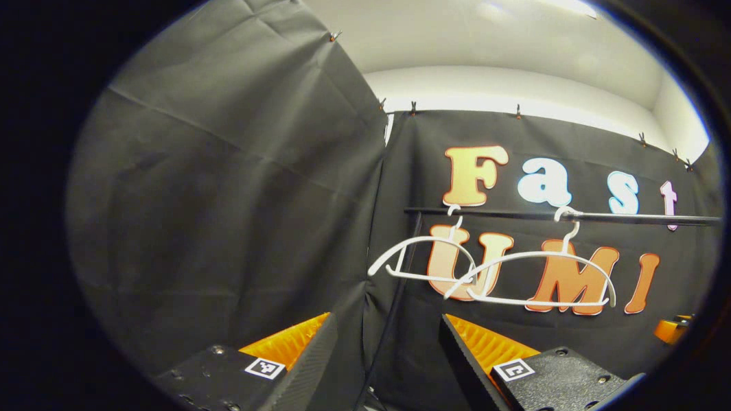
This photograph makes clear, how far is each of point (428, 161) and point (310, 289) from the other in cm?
73.7

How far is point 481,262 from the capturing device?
613mm

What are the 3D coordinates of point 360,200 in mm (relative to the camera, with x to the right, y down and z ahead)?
(-23, -26, 892)

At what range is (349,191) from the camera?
828 mm

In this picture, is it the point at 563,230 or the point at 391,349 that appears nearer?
the point at 563,230

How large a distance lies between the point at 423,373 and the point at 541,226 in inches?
31.86

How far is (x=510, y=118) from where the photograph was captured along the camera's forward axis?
0.76m

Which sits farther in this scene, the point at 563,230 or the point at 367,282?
the point at 367,282

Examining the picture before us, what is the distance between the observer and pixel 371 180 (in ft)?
3.23

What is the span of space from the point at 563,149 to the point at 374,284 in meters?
1.01

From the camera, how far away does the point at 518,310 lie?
51.7 centimetres

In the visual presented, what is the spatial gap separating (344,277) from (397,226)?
1.042ft

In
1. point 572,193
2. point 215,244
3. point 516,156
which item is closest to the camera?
point 215,244

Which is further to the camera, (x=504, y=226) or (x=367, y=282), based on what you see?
(x=367, y=282)

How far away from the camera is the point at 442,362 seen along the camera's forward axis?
0.61 metres

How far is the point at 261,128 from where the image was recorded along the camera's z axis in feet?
1.55

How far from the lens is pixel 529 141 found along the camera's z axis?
67.4 cm

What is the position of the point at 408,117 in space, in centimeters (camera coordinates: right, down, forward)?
(22.1, -55.4, 110.7)

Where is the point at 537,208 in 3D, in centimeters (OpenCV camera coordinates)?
(57.2, 0.2, 57.4)

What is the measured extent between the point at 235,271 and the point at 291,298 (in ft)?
0.70

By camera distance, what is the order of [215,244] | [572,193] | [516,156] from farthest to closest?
[516,156] → [572,193] → [215,244]

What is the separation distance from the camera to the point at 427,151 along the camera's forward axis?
3.071 feet

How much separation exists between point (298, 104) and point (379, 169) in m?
0.57
